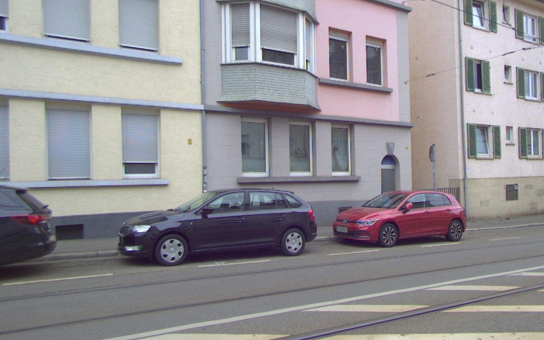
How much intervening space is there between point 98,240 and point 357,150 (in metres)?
9.01

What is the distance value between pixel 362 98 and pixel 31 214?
1117 cm

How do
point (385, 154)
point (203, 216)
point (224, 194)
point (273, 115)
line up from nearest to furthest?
point (203, 216)
point (224, 194)
point (273, 115)
point (385, 154)

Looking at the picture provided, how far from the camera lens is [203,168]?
11.7 m

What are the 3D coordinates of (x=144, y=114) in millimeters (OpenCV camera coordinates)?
(-3522, -1492, 11305)

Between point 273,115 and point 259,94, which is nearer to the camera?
point 259,94

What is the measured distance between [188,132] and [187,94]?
1065mm

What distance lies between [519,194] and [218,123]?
1583 cm

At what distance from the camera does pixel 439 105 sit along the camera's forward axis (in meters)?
17.6

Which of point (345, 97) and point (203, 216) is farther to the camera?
point (345, 97)

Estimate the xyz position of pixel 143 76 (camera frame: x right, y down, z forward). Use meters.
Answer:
(-3.49, -2.45, 11.10)

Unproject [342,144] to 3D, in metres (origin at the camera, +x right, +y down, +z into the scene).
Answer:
(2.70, -0.95, 14.72)

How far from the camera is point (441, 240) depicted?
1003 centimetres

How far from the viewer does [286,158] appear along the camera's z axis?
42.6ft

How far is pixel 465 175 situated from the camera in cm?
1695

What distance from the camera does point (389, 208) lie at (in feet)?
33.1

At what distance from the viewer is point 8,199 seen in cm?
654

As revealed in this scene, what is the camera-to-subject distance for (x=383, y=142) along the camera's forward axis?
1488 cm

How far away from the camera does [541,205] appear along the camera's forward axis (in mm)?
19661

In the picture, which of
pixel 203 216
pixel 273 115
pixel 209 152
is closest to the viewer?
pixel 203 216

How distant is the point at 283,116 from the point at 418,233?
5.63 metres

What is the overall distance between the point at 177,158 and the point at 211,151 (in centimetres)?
102
